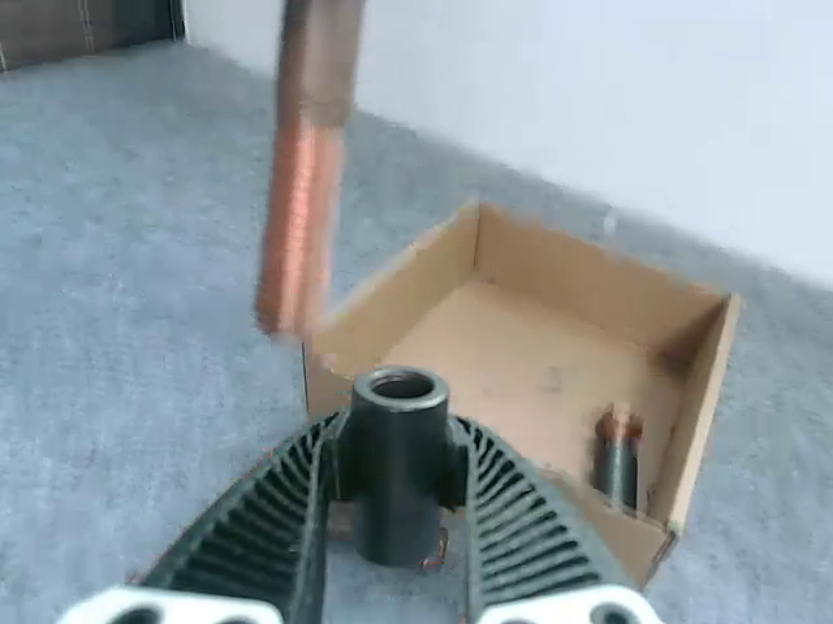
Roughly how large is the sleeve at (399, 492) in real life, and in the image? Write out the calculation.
Physical size ≈ 3.9 cm
Opposite edges: (399, 365), (399, 566)
Size in the image = 566 - 365 = 201 px
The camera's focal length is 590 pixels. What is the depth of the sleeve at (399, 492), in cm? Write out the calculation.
Depth = focal length * physical size / size in the image = 590 * 3.9 / 201 = 11.4 cm
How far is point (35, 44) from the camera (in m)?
0.59
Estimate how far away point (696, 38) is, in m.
0.39
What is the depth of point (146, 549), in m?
0.22
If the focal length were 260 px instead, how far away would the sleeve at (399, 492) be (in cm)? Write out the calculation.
Depth = focal length * physical size / size in the image = 260 * 3.9 / 201 = 5.0 cm
